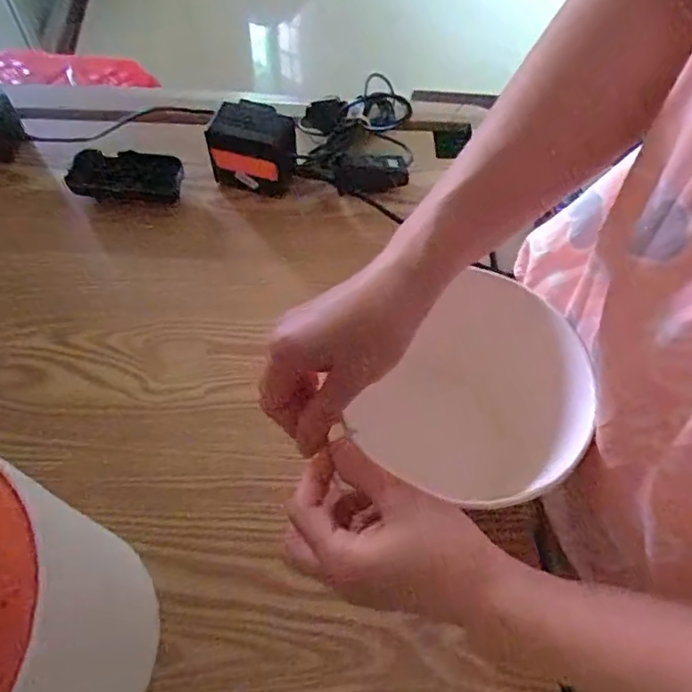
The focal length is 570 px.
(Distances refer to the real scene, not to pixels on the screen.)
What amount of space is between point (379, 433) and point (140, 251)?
0.948 feet

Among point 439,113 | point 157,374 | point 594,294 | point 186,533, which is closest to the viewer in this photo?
point 594,294

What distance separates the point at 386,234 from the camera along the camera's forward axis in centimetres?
58.3

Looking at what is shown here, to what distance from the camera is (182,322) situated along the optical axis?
51.9 cm

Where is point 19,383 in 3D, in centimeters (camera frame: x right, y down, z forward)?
(-27.7, 3.1, 48.3)

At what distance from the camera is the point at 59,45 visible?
2.245 metres

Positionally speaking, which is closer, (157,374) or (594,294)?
(594,294)

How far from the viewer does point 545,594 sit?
26.8cm

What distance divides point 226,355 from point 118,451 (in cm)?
12.0

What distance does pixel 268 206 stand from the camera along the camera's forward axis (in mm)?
584

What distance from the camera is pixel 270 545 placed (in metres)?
0.428

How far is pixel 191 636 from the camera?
0.394 m

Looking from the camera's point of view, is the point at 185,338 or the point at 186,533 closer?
the point at 186,533

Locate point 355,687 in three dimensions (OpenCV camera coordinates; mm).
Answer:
(6, 230, 385)

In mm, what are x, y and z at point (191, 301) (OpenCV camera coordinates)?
(-144, -41, 530)

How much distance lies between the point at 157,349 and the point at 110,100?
14.26 inches

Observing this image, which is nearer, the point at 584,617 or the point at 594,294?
the point at 584,617

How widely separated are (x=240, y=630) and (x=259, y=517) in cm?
7.9

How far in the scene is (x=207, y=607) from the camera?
0.403m

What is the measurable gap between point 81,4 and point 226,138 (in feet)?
7.138

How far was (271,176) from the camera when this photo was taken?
22.64 inches

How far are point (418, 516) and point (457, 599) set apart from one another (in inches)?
1.65

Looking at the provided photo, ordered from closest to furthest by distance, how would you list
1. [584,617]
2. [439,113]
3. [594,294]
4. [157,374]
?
[584,617], [594,294], [157,374], [439,113]
